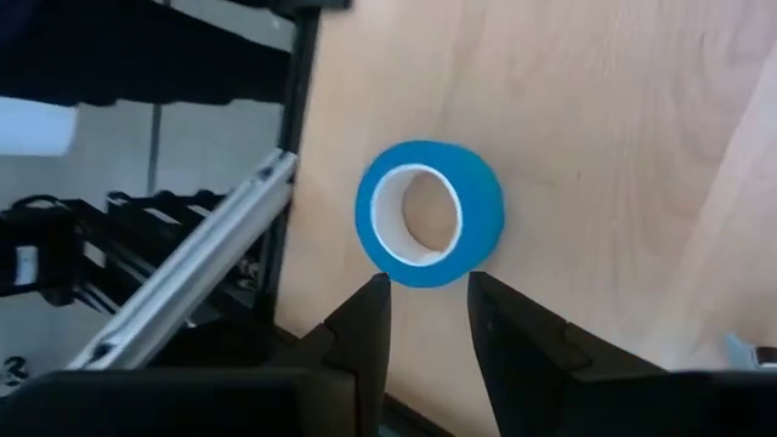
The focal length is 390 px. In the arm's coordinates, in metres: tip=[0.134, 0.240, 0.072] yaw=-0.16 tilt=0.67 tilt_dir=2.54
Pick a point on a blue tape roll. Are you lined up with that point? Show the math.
Blue tape roll: at (421, 267)
Where the gripper would land if it went straight down: (511, 252)
Error right in the image ≈ -0.027 m
Error up in the image ≈ -0.005 m
Image right, in the arm's axes = (cos(yaw), sin(yaw)) = (cos(-0.16), sin(-0.16)) = (0.987, -0.159)
Image up, in the arm's axes = (-sin(yaw), cos(yaw)) = (0.159, 0.987)
Move = error right · image right + error up · image up = -0.027 · (0.987, -0.159) + (-0.005) · (0.159, 0.987) = (-0.027, -0.001) m
Goal = tip + move = (0.134, 0.240) + (-0.027, -0.001) = (0.107, 0.239) m
Distance to move = √((-0.027)² + (-0.001)²) = 0.027 m
Lined up (within 0.02 m)? 0.027 ≥ 0.02, so no
